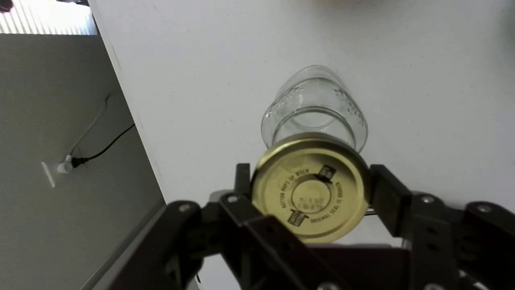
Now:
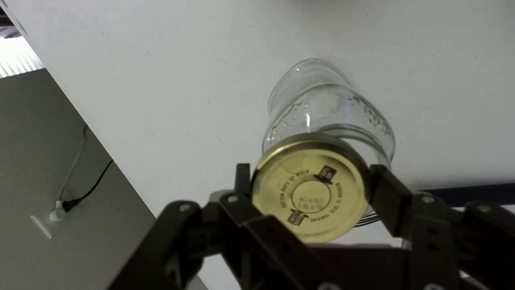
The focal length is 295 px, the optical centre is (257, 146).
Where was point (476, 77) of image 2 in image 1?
[455, 108]
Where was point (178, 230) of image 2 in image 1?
on the gripper
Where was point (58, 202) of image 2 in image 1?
[68, 156]
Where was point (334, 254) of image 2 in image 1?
on the gripper
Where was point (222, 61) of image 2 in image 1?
[246, 52]
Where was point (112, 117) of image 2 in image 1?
[142, 80]
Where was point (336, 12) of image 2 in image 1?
[347, 30]
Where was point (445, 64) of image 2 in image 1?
[431, 92]
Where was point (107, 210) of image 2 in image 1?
[109, 176]
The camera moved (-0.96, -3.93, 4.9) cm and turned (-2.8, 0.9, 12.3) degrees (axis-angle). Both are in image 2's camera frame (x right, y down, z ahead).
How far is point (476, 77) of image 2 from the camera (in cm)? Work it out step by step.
Match in image 1: (455, 108)
Lens distortion: small
Without the rotation = (455, 108) rotated by (2.8, -0.9, -12.3) degrees = (436, 53)
Shift in x = 436 − 476 = -40 px
Pixels from centre = 436 − 257 = 179 px
Depth = (focal length × move right − pixels from centre × move ahead) / shift = (295 × (-0.96) − 179 × 4.9) / (-40) = (-283.2 − 877.1) / (-40) = -1160.3 / (-40) = 29.0 cm
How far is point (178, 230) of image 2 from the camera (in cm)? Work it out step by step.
Match in image 1: it moves with the camera, so can't triangulate
Estimated depth ≈ 10.0 cm
